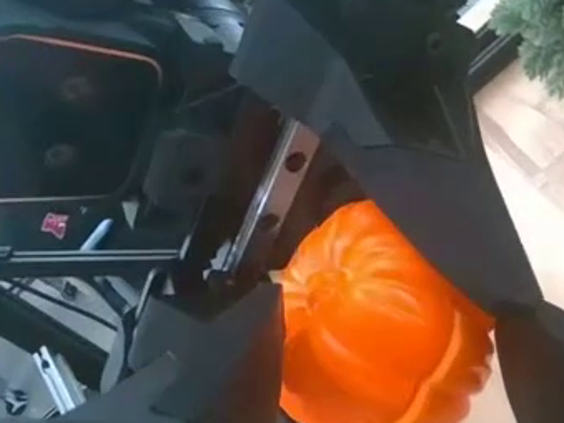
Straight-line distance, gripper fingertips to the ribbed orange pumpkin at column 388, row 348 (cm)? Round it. Something like 1 cm.
